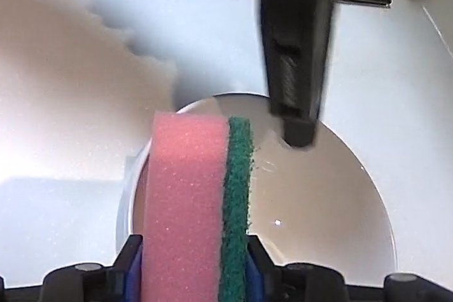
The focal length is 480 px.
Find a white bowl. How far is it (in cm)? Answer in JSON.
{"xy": [313, 201], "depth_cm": 27.6}
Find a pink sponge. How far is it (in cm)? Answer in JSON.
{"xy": [182, 224], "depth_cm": 12.6}
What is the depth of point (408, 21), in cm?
52.9
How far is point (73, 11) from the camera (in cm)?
31.5
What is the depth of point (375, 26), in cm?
48.5
